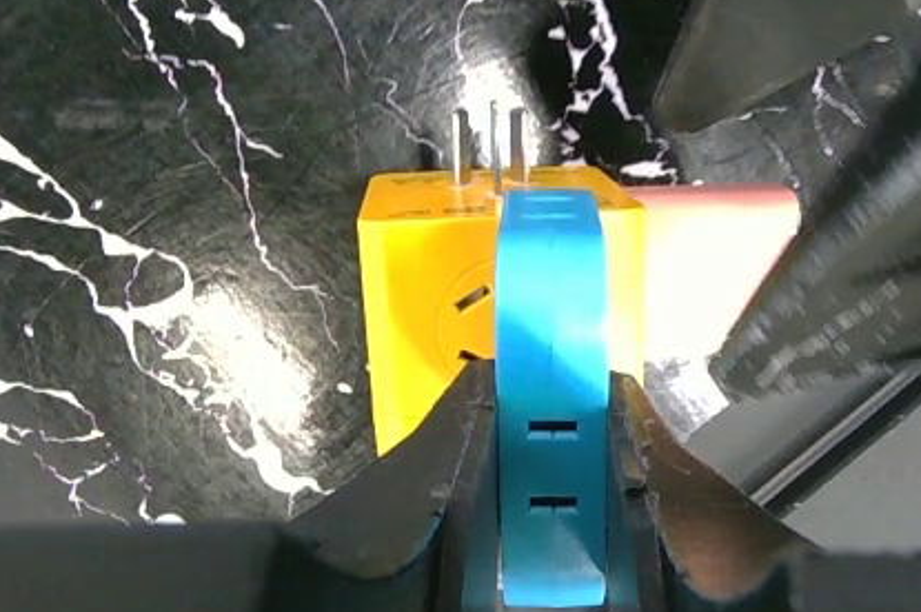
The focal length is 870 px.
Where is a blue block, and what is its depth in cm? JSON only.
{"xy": [553, 287], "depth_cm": 12.1}
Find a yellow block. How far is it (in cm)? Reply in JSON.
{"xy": [424, 227], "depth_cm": 17.1}
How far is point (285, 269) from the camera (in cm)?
24.5
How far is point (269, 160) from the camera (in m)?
0.241
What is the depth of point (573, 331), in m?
0.121
